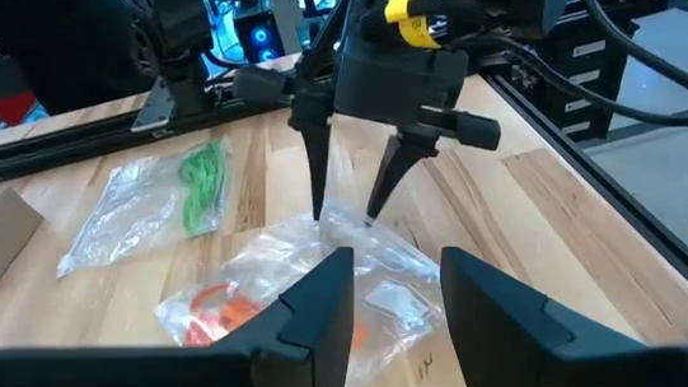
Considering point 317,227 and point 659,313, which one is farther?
point 317,227

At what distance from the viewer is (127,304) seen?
1.109 ft

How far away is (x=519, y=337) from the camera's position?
63 millimetres

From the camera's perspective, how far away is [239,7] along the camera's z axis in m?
2.20

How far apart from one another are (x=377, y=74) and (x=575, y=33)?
0.45 metres

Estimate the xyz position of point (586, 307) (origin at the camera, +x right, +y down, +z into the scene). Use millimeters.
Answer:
(152, 71, 248)

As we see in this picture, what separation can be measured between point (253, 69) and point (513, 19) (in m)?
0.16

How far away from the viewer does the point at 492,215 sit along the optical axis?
32.4cm

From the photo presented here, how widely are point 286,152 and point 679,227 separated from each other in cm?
137.2

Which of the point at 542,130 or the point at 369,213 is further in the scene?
the point at 542,130

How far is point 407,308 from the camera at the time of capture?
0.28 meters

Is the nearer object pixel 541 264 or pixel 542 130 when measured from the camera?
pixel 541 264

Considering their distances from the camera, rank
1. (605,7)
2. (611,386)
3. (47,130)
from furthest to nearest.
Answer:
(47,130) → (605,7) → (611,386)

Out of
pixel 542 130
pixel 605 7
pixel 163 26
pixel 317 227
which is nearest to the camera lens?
pixel 317 227

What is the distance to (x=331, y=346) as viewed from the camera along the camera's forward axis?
0.227 feet

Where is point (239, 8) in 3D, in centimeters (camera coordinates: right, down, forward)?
(-54.6, -97.3, 219.5)

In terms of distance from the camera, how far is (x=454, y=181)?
36.5cm

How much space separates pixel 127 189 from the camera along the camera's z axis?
1.536 feet

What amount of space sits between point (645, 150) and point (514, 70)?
133.7 centimetres

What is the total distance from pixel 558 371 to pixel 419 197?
308 mm

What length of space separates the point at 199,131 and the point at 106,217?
16.1cm

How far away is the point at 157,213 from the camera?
1.387ft

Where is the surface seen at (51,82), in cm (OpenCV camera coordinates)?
(-76.8, -29.2, 111.4)
